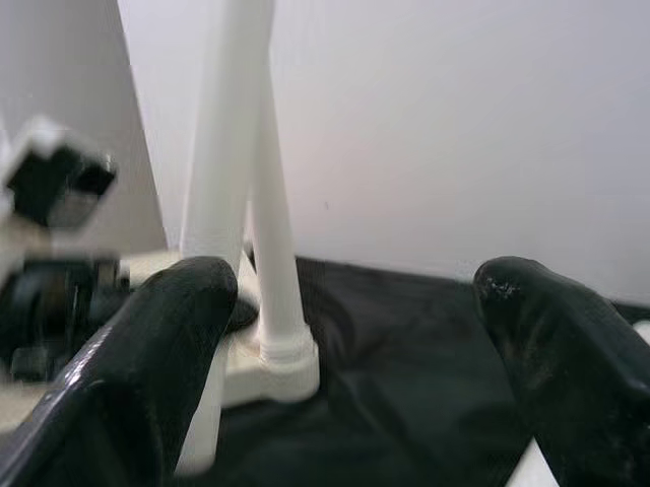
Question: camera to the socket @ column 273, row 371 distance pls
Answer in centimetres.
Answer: 36.8

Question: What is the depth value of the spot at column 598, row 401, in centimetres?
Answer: 6.1

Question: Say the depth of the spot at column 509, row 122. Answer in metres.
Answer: 0.477

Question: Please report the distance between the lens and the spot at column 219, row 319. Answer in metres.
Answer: 0.089

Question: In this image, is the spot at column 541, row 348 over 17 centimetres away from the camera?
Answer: No.

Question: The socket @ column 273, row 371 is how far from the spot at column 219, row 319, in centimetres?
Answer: 29.8

